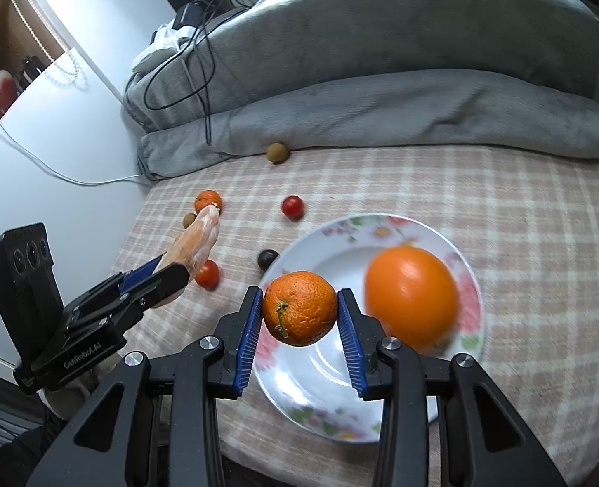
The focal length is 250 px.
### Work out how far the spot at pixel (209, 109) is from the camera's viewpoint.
38.2 centimeters.

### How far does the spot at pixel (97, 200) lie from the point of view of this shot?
39.5 centimeters.

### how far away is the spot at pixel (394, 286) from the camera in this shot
14.0 centimeters.

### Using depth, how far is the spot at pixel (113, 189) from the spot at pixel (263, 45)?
41.9 centimeters.

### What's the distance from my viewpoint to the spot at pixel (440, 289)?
12.9 centimeters.

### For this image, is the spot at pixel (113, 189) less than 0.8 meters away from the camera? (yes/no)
Yes.

